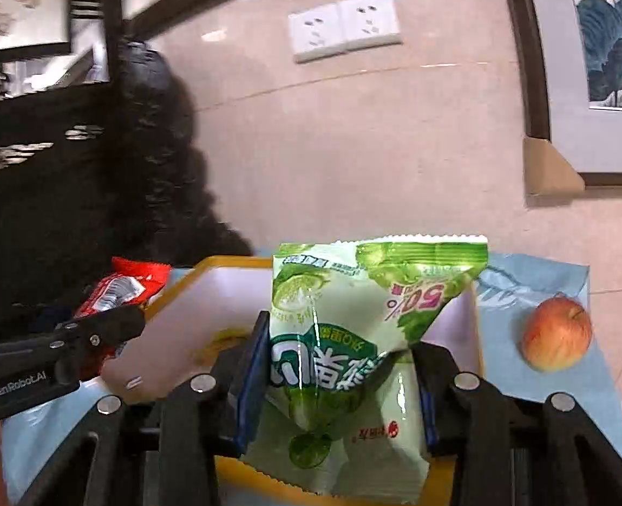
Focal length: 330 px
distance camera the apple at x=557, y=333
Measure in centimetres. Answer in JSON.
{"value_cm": 24.6}

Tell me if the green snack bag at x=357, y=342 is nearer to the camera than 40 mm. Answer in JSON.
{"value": false}

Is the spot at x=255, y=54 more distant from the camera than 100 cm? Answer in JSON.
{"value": false}

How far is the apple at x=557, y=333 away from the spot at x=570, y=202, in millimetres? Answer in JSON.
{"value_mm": 289}

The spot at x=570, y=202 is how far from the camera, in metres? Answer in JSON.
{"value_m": 0.408}

